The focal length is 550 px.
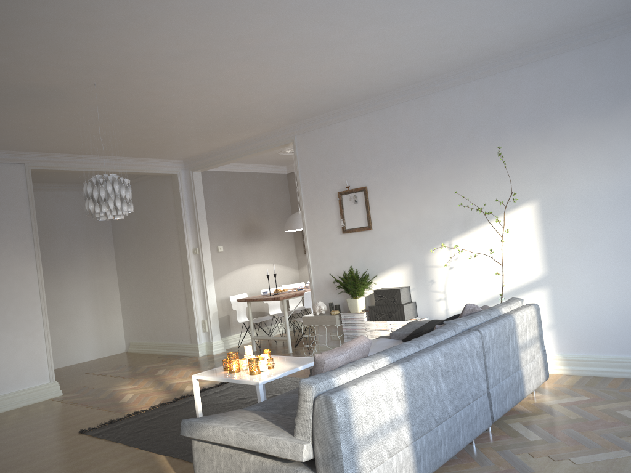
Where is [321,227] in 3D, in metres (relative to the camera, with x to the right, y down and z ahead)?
(0.07, -0.20, 6.30)

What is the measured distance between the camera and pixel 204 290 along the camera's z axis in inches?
306

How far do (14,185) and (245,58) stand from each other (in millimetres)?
3555

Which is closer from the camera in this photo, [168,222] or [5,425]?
[5,425]

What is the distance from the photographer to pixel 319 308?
6037 millimetres

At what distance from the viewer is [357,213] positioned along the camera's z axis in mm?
5961

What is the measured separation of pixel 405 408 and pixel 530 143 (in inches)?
118

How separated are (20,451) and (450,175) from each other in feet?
14.4

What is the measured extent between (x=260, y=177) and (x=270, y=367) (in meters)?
5.48

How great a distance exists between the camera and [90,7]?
9.91 feet

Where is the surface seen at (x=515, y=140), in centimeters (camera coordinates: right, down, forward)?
(176, -92, 480)

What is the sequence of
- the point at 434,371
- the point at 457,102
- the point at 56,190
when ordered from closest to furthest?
the point at 434,371 → the point at 457,102 → the point at 56,190

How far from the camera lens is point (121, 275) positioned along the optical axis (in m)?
8.97

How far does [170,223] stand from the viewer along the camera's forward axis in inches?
314

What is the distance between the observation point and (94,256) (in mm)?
8784

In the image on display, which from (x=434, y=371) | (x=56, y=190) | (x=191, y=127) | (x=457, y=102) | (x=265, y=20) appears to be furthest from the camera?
(x=56, y=190)

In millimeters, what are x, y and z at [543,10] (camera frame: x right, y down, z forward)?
(1607, -1651, 3847)

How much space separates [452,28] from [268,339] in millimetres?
4738

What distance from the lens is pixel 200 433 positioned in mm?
2821

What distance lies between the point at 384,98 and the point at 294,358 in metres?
2.86

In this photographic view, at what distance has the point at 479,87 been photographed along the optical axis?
497cm

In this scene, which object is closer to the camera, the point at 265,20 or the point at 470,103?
the point at 265,20

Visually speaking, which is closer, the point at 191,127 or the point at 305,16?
the point at 305,16
